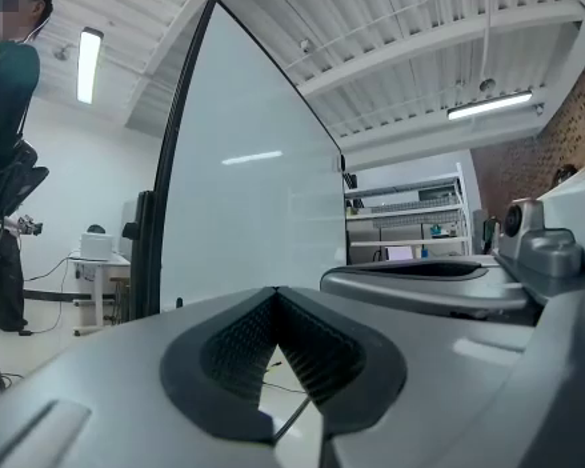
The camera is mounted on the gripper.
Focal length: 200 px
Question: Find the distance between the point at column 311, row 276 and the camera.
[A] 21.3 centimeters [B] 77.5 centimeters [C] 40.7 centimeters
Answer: B

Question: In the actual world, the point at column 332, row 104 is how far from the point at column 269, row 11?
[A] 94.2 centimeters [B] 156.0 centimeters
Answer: B

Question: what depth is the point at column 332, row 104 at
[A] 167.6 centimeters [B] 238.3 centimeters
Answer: B

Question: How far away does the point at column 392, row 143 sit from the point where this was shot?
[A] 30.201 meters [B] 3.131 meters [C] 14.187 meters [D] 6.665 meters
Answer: B

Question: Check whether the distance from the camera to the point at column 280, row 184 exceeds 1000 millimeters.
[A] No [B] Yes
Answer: A

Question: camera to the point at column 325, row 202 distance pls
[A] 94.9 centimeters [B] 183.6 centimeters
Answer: A

